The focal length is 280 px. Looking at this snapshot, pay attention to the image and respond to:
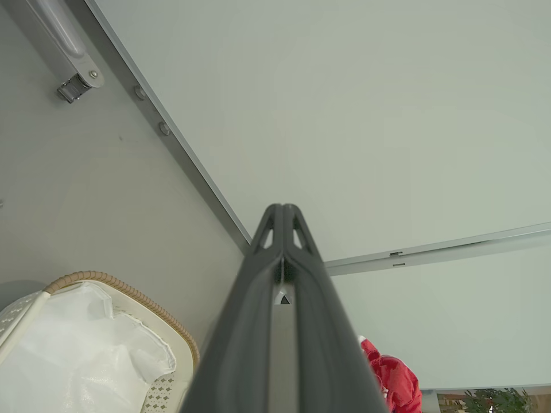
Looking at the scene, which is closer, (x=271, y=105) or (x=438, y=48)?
(x=438, y=48)

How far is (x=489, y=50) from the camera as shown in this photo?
0.518 meters

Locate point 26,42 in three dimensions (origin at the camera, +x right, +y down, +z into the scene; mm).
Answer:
(-474, -314, 512)

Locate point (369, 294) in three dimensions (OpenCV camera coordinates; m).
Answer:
(0.338, 0.315, 0.985)

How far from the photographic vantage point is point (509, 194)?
685mm

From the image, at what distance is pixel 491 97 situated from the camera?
0.566 m

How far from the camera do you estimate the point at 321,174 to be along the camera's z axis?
0.743 metres

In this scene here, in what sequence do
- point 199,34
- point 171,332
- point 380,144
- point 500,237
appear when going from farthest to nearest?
point 500,237
point 380,144
point 199,34
point 171,332

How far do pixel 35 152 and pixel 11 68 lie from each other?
157 millimetres

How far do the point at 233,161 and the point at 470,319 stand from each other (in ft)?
3.219

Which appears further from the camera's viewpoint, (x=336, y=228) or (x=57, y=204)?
(x=336, y=228)

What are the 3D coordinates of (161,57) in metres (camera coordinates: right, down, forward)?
(-0.253, -0.333, 0.624)

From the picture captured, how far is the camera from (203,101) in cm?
67.0

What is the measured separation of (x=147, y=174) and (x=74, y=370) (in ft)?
1.494

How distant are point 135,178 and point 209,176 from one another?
19.6 cm

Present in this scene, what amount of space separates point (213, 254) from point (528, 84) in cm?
85.5

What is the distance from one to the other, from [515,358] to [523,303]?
37.6 centimetres

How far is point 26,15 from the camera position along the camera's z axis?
515 mm

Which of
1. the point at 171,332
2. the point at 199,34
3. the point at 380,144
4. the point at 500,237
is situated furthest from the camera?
the point at 500,237

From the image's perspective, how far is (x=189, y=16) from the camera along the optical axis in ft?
1.875

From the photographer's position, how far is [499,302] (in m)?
0.884

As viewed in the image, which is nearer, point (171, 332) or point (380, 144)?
point (171, 332)

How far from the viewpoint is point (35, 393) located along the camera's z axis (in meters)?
0.340
